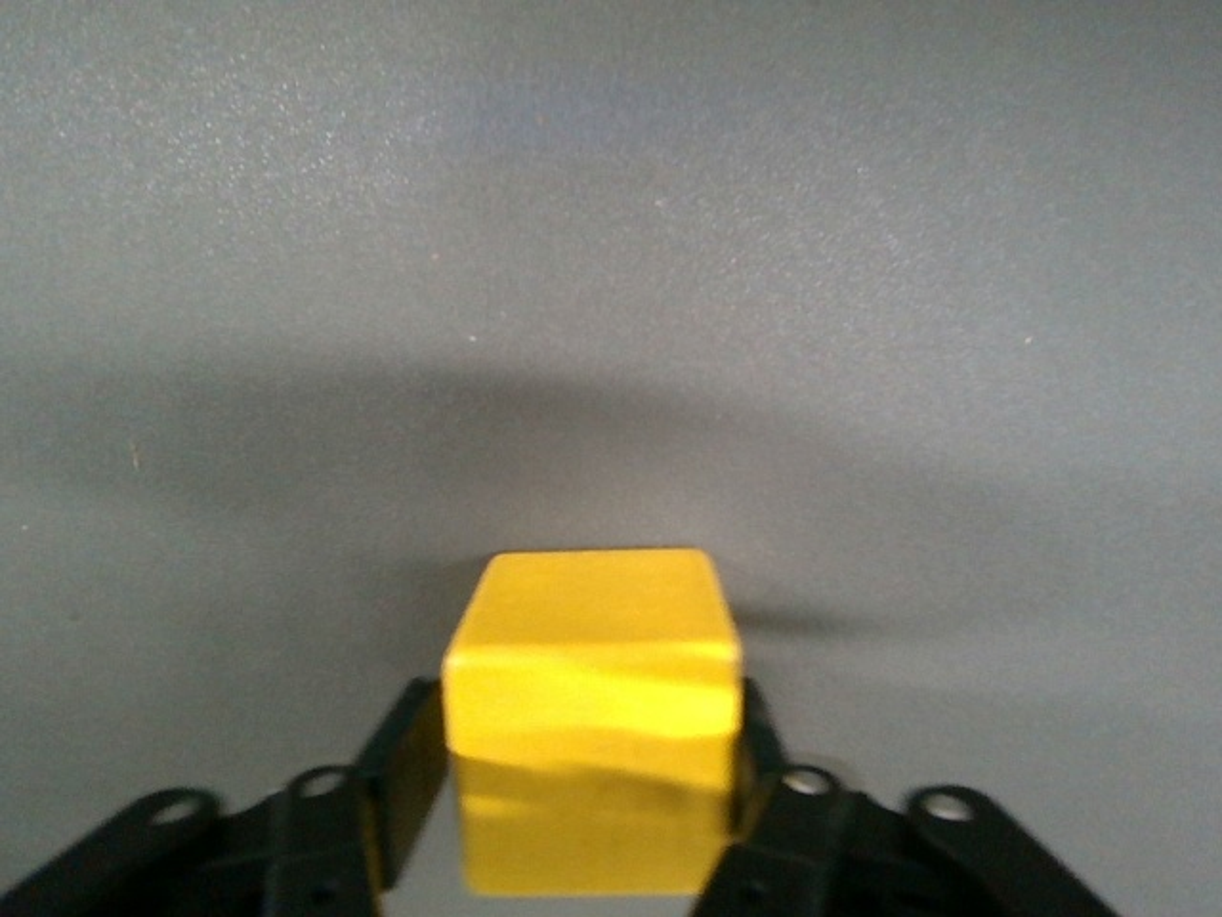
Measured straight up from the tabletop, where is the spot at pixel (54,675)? Relative to the tabletop, the height of the spot at pixel (54,675) is 0.0 centimeters.
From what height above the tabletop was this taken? The camera is 15.9 centimeters above the tabletop.
